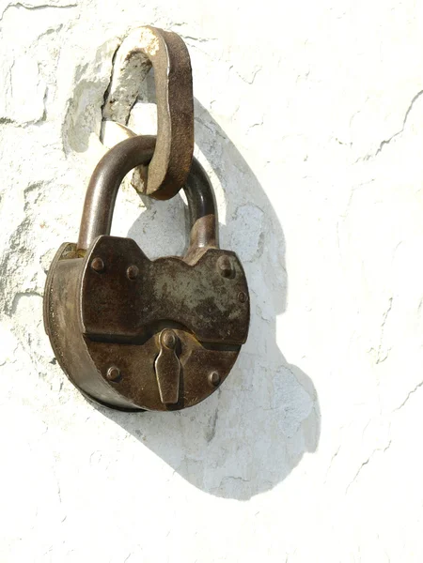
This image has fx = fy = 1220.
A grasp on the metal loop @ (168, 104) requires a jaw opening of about 0.037 metres.
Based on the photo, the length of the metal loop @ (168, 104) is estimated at 0.073 metres.
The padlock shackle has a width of 0.055 metres.
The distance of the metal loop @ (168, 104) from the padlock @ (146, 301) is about 0.086 metres.
